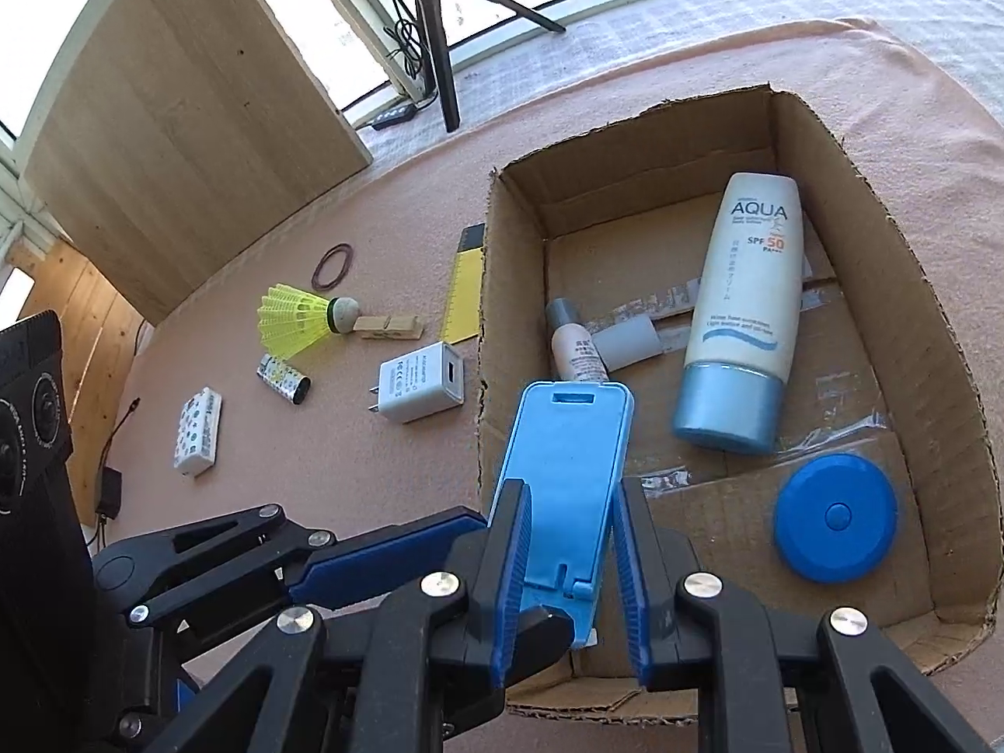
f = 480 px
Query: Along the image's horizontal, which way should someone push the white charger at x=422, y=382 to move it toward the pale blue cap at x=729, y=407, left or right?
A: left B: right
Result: B: right
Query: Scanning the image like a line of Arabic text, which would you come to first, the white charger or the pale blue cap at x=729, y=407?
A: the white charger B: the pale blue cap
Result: B: the pale blue cap
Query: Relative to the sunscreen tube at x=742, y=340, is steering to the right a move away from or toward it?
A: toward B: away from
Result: A: toward
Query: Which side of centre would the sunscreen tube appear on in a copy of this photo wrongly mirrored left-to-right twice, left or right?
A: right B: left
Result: A: right
